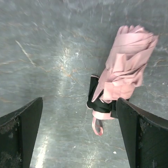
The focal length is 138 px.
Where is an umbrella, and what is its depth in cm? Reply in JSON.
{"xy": [127, 70], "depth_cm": 22.2}
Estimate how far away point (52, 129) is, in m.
0.34
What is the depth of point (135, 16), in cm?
24.7
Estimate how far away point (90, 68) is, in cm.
28.6
